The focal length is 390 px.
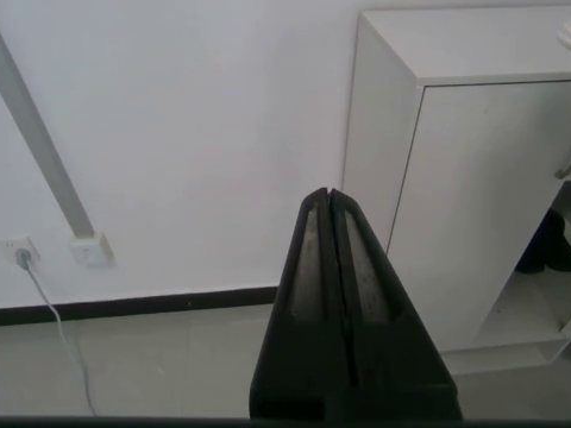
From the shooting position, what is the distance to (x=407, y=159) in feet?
1.593

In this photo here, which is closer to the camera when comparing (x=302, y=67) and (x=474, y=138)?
(x=474, y=138)

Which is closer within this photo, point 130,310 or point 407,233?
point 407,233

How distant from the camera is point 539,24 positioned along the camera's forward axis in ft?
1.803

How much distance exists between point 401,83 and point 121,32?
464mm

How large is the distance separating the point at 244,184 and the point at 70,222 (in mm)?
396

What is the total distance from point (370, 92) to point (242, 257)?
22.42 inches

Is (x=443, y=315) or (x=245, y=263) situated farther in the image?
(x=245, y=263)

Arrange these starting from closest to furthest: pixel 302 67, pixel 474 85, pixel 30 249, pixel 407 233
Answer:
pixel 474 85, pixel 407 233, pixel 302 67, pixel 30 249

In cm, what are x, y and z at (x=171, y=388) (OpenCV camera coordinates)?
(-29.1, 44.8, 99.3)

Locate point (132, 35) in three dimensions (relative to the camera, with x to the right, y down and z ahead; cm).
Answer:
(-25.2, -29.5, 64.7)

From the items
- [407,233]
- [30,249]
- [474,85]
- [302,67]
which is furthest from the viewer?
[30,249]

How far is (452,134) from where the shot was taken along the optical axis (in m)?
0.457

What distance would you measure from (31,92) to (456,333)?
0.955 m

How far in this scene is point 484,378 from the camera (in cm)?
98.0

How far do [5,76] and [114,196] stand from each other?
0.950ft

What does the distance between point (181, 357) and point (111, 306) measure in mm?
250

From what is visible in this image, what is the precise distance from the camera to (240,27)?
2.141 ft

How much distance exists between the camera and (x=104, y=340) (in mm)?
1081

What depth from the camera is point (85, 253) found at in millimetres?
932

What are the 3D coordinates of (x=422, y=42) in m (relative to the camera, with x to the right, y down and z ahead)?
(0.181, -0.226, 0.505)

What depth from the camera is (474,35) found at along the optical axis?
1.673ft

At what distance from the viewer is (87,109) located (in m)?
0.724
